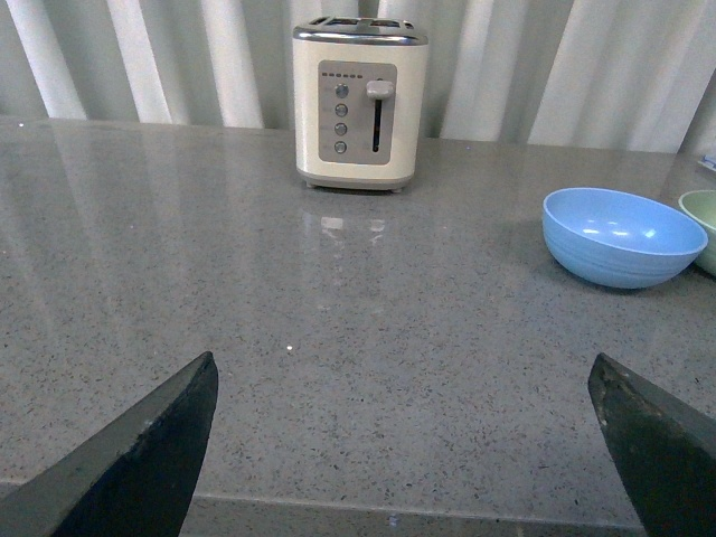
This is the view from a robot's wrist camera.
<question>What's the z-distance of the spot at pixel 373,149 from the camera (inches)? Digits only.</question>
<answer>20.4</answer>
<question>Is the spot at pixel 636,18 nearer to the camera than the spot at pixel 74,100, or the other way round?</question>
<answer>spot at pixel 636,18</answer>
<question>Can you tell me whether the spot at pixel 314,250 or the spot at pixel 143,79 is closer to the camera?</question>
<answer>spot at pixel 314,250</answer>
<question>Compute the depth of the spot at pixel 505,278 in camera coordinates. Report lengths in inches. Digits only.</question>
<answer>16.2</answer>
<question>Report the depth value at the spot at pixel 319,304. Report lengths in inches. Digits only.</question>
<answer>14.4</answer>
